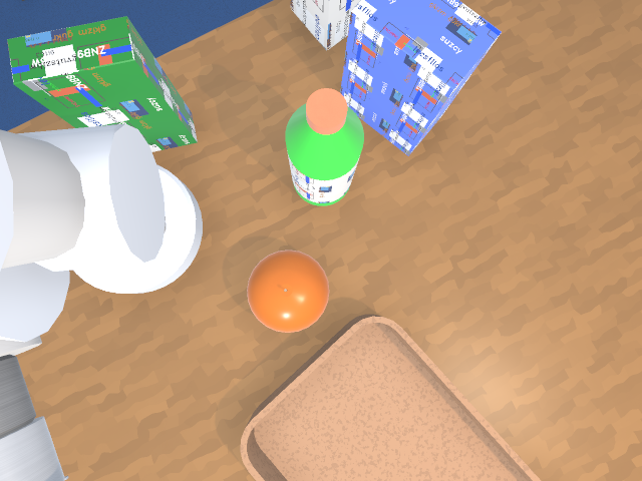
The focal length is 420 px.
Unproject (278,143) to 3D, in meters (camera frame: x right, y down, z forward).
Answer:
(-0.049, -0.111, 0.486)

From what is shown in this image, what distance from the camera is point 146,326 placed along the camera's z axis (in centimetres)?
45.8

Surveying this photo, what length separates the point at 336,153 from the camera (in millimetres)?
338

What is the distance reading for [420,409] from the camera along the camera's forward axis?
0.45 meters

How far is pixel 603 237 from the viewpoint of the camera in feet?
1.57

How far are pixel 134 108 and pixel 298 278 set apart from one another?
0.21m

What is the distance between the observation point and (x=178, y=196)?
1.447ft

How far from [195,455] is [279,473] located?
0.09 metres

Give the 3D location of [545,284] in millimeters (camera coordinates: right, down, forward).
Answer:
(248, 48, 471)

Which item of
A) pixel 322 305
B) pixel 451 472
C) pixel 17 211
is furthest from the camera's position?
pixel 451 472

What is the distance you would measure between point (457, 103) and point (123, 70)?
1.169 ft

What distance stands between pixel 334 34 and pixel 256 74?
100mm

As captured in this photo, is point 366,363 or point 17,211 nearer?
point 17,211

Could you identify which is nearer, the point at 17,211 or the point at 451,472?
the point at 17,211

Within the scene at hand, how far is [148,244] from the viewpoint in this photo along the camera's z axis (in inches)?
13.33

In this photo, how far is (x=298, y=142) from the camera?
0.34m

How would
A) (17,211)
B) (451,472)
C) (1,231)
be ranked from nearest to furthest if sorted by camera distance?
(1,231) < (17,211) < (451,472)

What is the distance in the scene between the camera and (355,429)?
44.4 centimetres

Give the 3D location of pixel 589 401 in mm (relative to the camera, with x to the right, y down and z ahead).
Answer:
(287, 172, 455)

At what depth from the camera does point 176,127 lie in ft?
1.43

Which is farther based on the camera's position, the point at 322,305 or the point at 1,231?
the point at 322,305

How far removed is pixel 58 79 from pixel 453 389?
1.391 feet

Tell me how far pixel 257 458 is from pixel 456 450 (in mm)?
206
